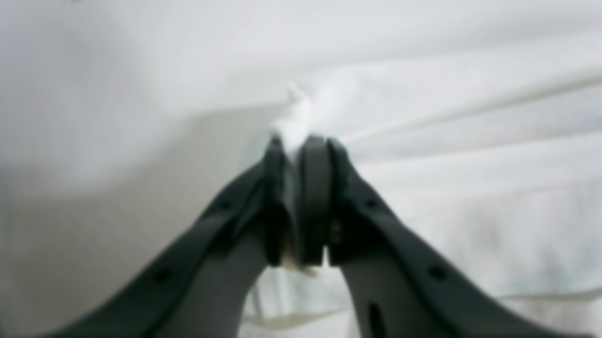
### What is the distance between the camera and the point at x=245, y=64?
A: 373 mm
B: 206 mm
B

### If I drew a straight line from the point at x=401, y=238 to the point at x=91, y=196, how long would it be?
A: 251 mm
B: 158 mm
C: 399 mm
A

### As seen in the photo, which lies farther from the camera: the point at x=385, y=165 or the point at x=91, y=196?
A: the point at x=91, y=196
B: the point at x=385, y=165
A

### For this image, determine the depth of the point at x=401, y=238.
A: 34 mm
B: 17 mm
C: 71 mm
C

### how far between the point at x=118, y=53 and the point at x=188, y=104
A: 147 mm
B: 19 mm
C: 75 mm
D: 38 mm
C

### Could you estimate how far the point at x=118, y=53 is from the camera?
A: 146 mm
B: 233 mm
B

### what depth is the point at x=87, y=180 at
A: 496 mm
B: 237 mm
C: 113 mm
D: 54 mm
B

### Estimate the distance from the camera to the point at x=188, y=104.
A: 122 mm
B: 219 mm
B

